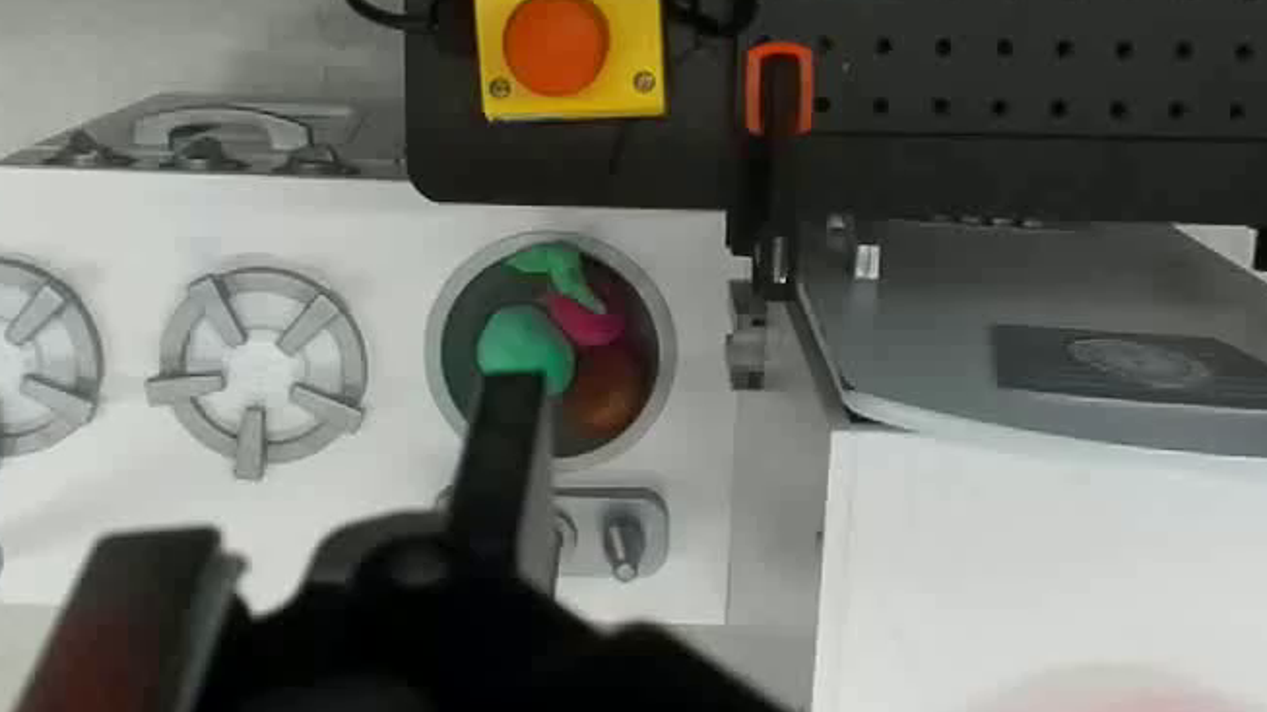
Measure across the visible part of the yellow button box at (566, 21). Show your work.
Physical size ≈ 7.3 cm
Opposite edges: (475, 26), (662, 16)
Apparent size = √((662 − 475)² + (26 − 16)²) = 187 px
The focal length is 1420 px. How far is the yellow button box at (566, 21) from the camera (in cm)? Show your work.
Depth = focal length × physical size ÷ apparent size = 1420 × 7.3 ÷ 187 = 55.4 cm
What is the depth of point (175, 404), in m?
0.93
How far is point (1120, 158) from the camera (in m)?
0.63
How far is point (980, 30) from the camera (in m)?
0.61
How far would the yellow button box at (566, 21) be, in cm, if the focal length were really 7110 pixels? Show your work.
Depth = focal length × physical size ÷ apparent size = 7110 × 7.3 ÷ 187 = 277.6 cm
